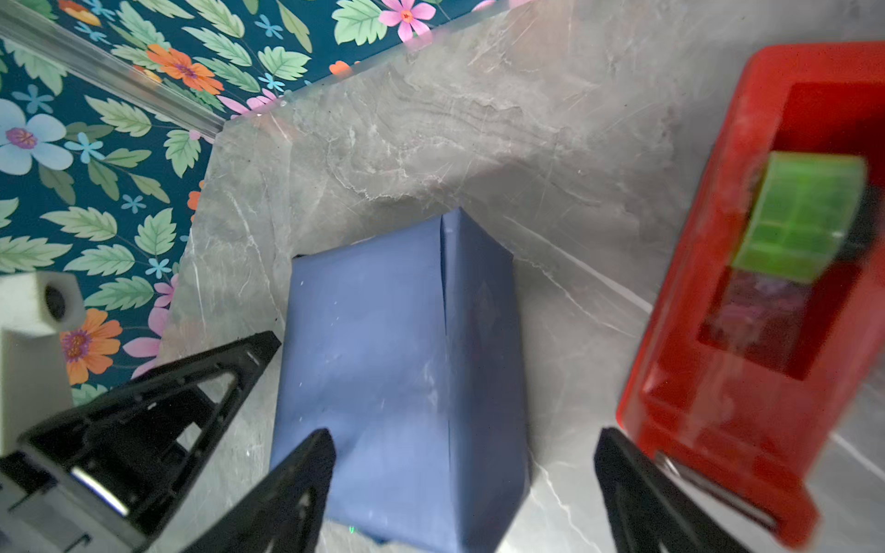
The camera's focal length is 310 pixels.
To aim the arm at the green tape roll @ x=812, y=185, jog it 10 centimetres right and 7 centimetres up.
The forward offset of the green tape roll from the gripper's fingertips along the approach axis is 3 centimetres.
